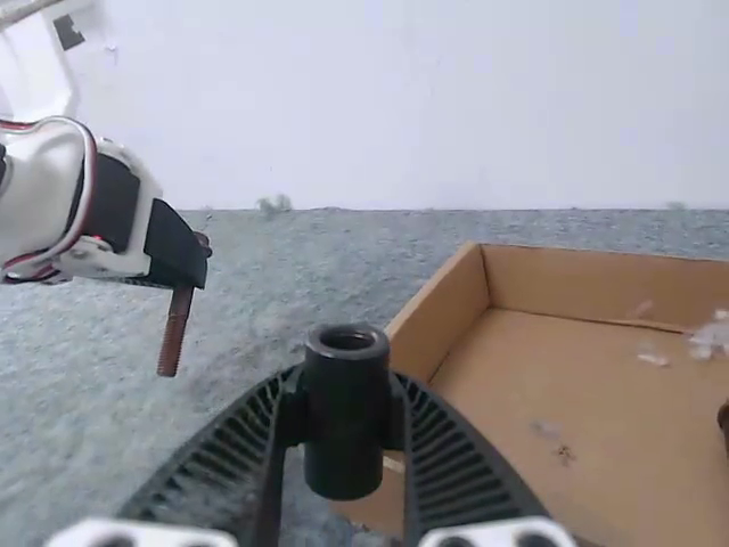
So how far away from us is the spot at pixel (116, 350) in this picture? Roughly is fine. Spell it out.
Thirty-two centimetres
So how far away from us is the spot at pixel (564, 180) in this picture? Roughly is fine. Spell it out.
Forty-one centimetres
So how far away from us is the spot at pixel (328, 524) in this picture? Roughly is fine. Spell it out.
Eighteen centimetres
So how far away from us is the black sleeve at (344, 403) in this picture? Roughly is fine. Spell it out.
Eleven centimetres
